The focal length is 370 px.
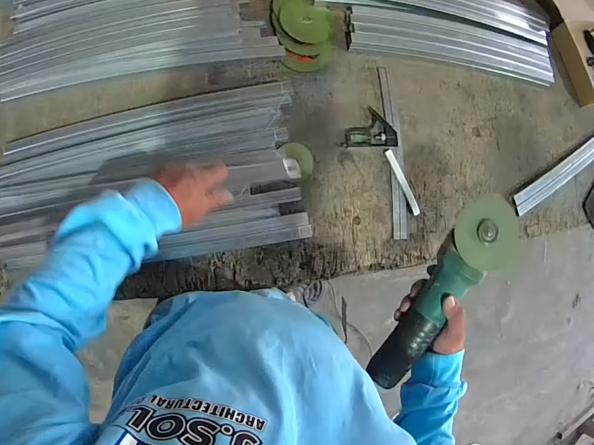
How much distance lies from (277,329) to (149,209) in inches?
7.79

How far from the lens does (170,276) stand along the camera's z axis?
582 millimetres

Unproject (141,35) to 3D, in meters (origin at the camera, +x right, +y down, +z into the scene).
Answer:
(-0.259, -0.335, 0.557)

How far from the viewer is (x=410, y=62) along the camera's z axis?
63.9cm

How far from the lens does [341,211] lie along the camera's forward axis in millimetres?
625

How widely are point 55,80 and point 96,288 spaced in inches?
17.44

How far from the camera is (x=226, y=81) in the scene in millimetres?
608

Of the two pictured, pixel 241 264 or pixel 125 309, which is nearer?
pixel 241 264

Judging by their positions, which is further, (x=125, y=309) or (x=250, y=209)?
(x=125, y=309)

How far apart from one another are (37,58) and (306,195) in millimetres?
556

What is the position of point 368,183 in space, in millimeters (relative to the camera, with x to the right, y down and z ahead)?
(124, -65, 630)

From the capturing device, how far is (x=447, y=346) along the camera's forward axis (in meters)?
0.45

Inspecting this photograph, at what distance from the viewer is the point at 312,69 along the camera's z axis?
0.62m

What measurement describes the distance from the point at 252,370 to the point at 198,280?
314 mm

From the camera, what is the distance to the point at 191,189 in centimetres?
44.3

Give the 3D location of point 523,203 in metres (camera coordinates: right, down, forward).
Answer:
(0.464, -0.031, 0.649)

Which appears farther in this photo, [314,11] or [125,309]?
[125,309]

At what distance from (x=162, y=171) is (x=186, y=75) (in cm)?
24.2

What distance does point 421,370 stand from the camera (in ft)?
1.54

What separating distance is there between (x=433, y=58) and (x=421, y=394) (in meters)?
0.58

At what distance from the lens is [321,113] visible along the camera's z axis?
2.053 feet
